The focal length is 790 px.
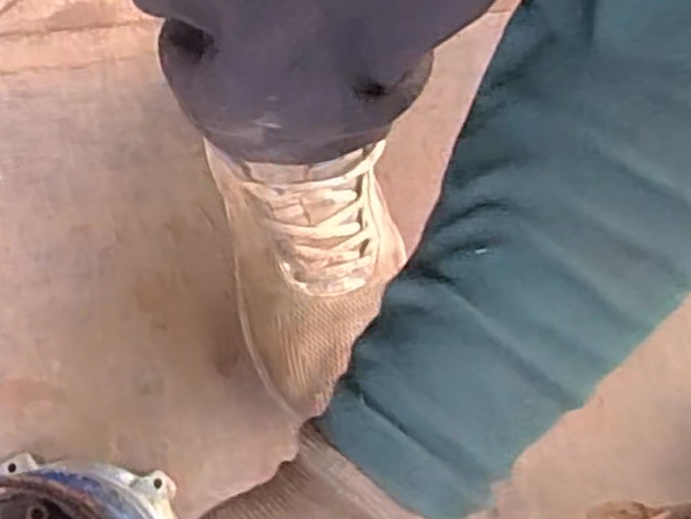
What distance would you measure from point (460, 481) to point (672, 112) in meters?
0.134

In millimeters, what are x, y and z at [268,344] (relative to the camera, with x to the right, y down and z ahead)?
(-52, 57, 521)

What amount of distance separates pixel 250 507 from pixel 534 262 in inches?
5.01

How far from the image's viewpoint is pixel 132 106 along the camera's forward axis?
61.0 centimetres

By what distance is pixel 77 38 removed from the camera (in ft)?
2.060

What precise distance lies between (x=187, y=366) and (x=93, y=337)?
2.81 inches

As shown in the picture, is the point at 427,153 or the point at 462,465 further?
the point at 427,153

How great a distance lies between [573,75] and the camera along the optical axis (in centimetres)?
26.1

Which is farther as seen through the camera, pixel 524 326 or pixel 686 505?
pixel 686 505

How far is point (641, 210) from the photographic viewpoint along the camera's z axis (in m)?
0.255

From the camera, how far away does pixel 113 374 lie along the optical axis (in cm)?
54.9

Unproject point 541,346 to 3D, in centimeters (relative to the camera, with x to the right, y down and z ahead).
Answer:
(6.2, 2.9, 26.0)

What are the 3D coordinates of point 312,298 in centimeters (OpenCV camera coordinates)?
(-2.3, 2.5, 50.8)

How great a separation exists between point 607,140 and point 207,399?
373 millimetres

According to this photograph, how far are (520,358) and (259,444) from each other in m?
0.320

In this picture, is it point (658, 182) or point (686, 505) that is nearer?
point (658, 182)

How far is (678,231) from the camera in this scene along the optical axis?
0.842 ft

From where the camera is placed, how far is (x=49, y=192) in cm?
58.4

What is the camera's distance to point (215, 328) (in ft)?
1.860

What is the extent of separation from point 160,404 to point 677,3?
422 millimetres

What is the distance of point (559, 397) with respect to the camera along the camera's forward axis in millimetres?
272
